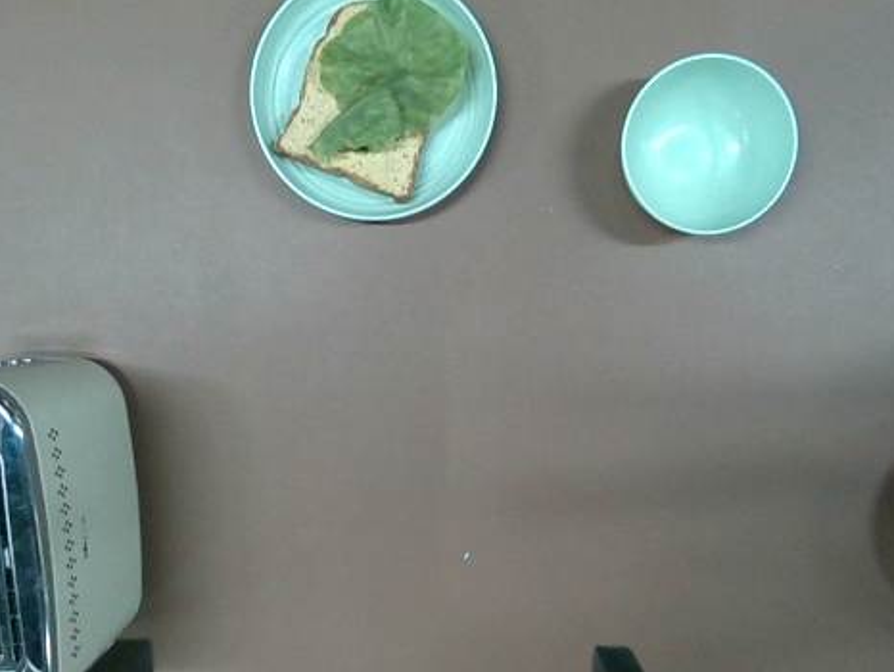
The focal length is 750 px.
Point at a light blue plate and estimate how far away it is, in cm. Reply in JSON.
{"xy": [455, 148], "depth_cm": 61.1}
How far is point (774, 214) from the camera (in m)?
0.625
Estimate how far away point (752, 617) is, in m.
0.669
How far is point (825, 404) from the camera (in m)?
0.644
